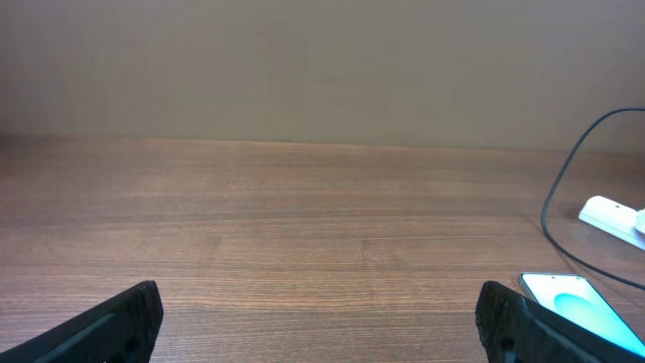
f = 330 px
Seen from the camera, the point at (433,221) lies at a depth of 433 millimetres.
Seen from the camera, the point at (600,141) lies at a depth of 672 millimetres.
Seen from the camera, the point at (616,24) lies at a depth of 556 millimetres.
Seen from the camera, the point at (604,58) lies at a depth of 586 millimetres.
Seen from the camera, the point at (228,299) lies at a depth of 304 millimetres.
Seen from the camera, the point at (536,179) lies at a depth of 553 millimetres.
